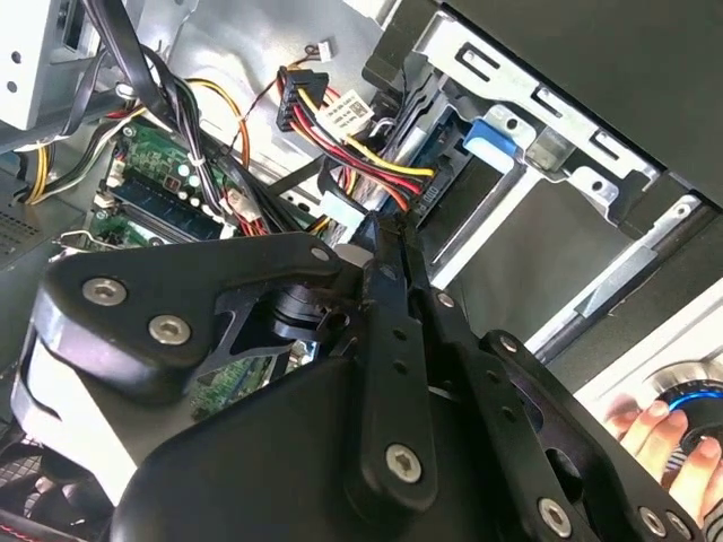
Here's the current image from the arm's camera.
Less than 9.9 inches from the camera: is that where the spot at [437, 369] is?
yes
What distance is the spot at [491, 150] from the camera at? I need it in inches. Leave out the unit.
5.4
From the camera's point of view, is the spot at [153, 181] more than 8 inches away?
yes
